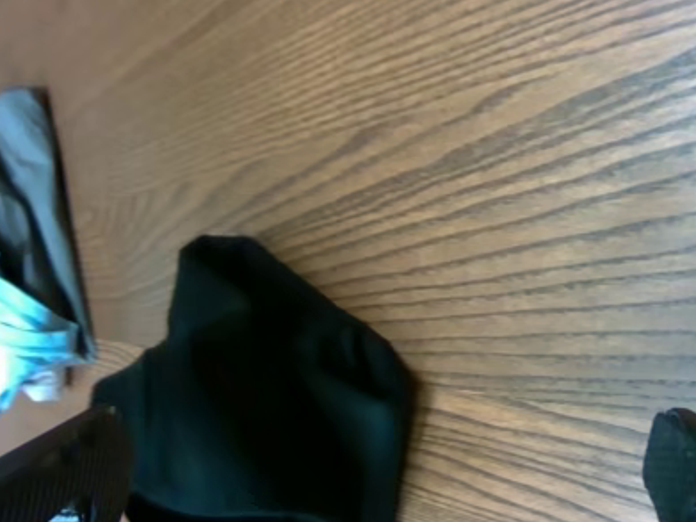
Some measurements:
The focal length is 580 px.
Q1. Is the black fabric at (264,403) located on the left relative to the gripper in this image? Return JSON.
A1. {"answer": true}

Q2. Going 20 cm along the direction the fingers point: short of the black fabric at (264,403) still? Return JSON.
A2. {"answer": false}

